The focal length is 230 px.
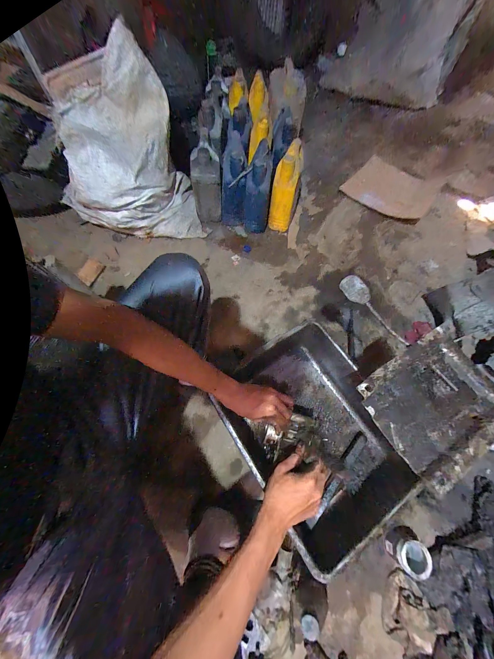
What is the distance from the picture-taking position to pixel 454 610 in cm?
56.7

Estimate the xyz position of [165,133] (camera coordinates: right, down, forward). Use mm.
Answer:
(-316, -759, 879)

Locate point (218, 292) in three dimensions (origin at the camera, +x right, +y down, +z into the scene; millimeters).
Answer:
(-114, -148, 900)

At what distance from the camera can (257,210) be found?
953 mm

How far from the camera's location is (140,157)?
77.4 centimetres

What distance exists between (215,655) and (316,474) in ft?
0.691

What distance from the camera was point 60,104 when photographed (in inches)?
28.37

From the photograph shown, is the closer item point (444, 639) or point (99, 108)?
point (444, 639)

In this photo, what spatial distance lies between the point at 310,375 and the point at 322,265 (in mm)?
555

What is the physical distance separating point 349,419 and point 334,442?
7.1 centimetres

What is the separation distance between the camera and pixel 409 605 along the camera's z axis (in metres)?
0.553

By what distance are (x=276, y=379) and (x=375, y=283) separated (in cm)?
67.1

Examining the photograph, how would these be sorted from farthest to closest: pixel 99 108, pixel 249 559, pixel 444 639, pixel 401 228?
pixel 401 228, pixel 99 108, pixel 444 639, pixel 249 559

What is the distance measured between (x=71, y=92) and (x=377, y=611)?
1.702m

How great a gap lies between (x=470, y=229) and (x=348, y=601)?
154.7cm

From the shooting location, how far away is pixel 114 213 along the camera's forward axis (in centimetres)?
81.3

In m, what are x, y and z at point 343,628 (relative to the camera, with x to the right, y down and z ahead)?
(0.236, 0.730, 0.554)

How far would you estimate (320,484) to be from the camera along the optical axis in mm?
348

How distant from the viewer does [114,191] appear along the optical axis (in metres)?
0.747

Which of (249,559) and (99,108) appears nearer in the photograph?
(249,559)

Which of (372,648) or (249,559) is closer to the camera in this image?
(249,559)

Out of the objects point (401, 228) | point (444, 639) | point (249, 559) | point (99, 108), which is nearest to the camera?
point (249, 559)

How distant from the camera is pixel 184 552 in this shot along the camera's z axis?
1.577 ft
